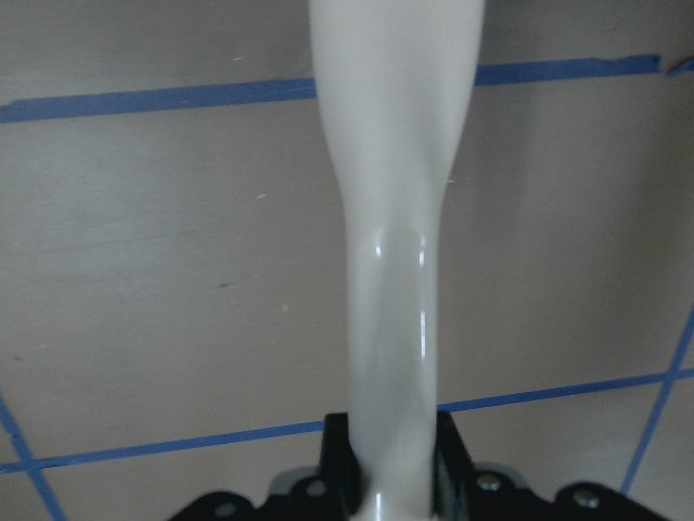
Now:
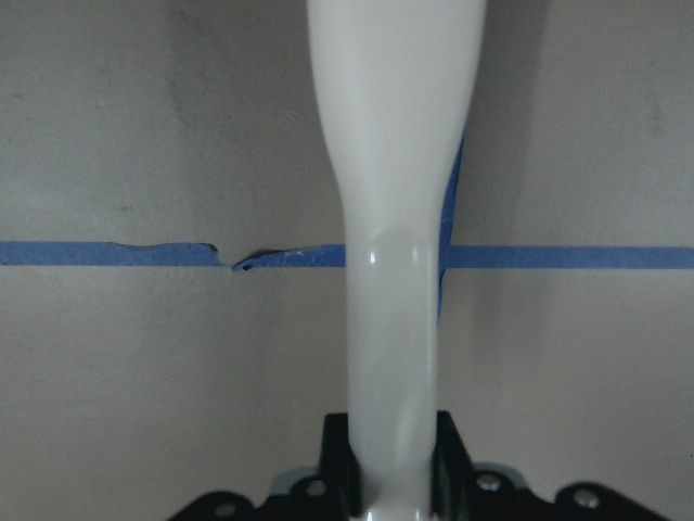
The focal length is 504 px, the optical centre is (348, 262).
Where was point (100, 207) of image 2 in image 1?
[593, 29]
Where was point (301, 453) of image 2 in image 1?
[654, 237]
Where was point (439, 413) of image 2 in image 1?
on the gripper
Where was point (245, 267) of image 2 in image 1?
[673, 72]
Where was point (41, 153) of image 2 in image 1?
out of view
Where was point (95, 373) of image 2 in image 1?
[538, 176]
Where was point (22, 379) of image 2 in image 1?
[485, 186]
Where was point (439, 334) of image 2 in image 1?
out of view
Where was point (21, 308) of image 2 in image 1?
[508, 121]
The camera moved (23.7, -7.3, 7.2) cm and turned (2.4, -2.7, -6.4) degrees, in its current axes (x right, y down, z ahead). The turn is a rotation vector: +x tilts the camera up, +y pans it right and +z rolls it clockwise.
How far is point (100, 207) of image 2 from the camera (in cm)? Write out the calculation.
Match in image 1: (593, 29)
Lens distortion: small
Corrected for the turn = (593, 29) rotated by (-2.4, 2.7, 6.4) degrees = (642, 79)
Parallax in x = 642 - 100 = 542 px
Pixels from centre = 642 - 348 = 294 px
Depth = (focal length * move right - pixels from centre * move ahead) / parallax = (504 * 23.7 - 294 * 7.2) / 542 = (11944.8 - 2116.8) / 542 = 9828 / 542 = 18.1 cm
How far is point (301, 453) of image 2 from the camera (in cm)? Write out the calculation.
Match in image 1: (654, 237)
Lens distortion: small
Corrected for the turn = (654, 237) rotated by (-2.4, 2.7, 6.4) degrees = (687, 294)
Parallax in x = 687 - 301 = 386 px
Pixels from centre = 687 - 348 = 339 px
Depth = (focal length * move right - pixels from centre * move ahead) / parallax = (504 * 23.7 - 339 * 7.2) / 386 = (11944.8 - 2440.8) / 386 = 9504 / 386 = 24.6 cm
